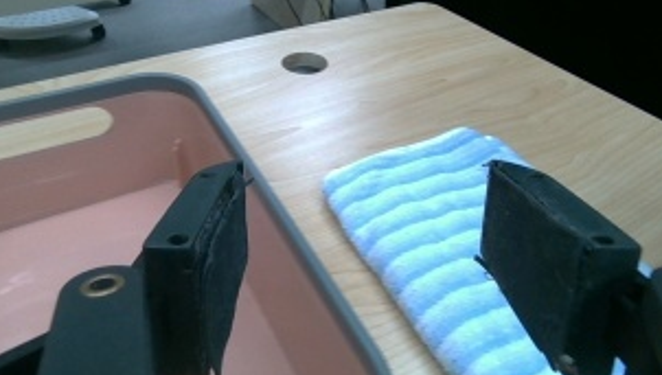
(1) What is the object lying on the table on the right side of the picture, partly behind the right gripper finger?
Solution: It is a folded blue and white striped towel.
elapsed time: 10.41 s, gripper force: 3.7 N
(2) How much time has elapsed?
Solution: The elapsed time is 10.41 s.
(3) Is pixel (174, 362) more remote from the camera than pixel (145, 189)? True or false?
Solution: false
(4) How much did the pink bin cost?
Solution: I can't tell the bin's price from the photo.
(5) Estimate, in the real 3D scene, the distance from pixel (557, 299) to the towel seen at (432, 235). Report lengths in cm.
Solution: 23.3
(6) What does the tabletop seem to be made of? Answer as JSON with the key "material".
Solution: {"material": "wood or wood-look laminate"}
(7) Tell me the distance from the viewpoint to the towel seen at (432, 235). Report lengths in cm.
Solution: 30.8
